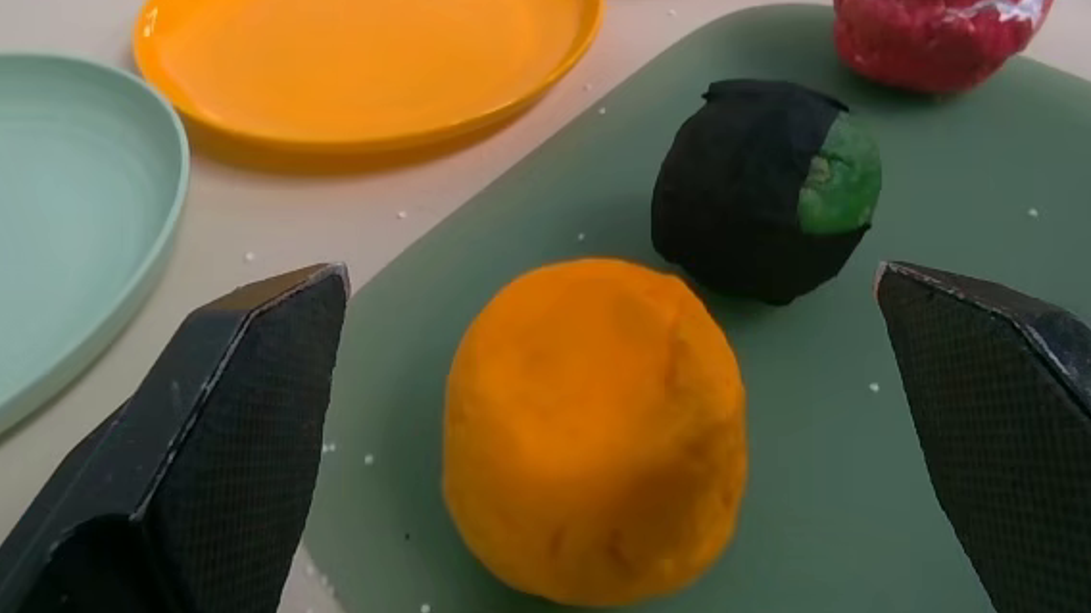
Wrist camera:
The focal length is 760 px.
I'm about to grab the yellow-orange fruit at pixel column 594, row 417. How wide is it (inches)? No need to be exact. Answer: Around 2 in, I'd say.
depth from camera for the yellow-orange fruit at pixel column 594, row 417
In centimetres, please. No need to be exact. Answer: Around 13 cm.
